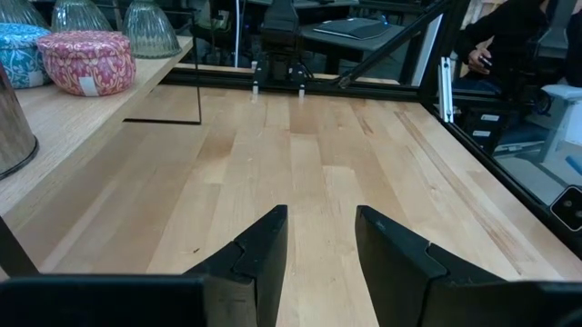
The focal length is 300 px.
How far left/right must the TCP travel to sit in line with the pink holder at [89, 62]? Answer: Compared with the fingertips, the pink holder at [89, 62] sits off to the side by 0.165m left.
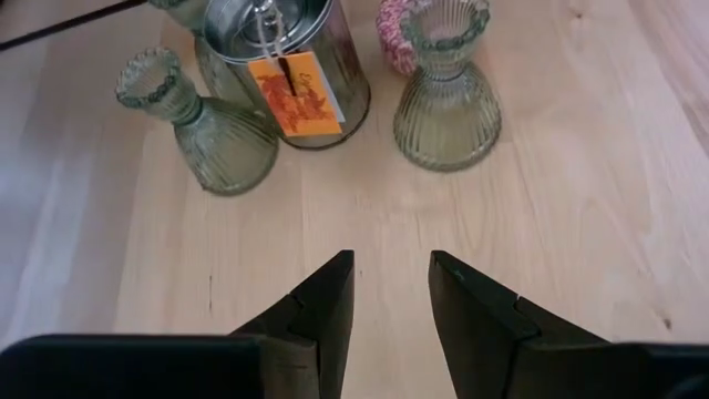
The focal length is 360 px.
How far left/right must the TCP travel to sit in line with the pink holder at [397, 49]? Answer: Compared with the fingertips, the pink holder at [397, 49] sits off to the side by 0.015m right.
